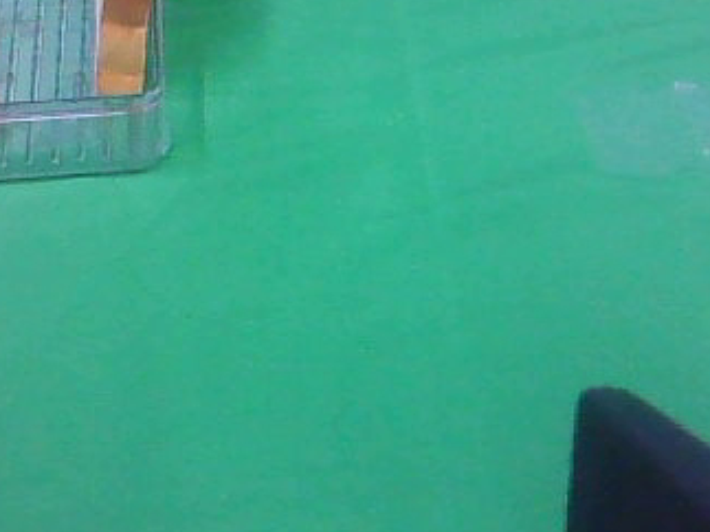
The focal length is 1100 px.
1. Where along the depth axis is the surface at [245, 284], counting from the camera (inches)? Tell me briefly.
16.6 inches, roughly.
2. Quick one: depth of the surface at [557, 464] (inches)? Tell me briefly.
Maybe 15.3 inches.
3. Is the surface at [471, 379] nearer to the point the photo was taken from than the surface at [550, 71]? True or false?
true
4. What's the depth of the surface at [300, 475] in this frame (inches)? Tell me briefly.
Close to 14.9 inches.
